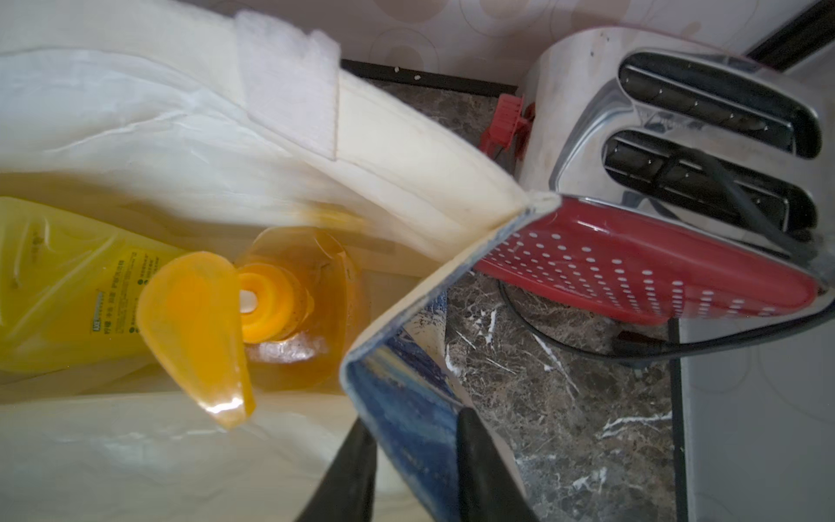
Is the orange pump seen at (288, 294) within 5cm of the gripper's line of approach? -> No.
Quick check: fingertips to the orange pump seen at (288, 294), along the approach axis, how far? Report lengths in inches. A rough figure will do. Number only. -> 2
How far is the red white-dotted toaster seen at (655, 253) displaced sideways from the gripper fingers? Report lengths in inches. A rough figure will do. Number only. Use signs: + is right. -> +6
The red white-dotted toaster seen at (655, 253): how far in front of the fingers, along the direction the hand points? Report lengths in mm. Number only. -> 117
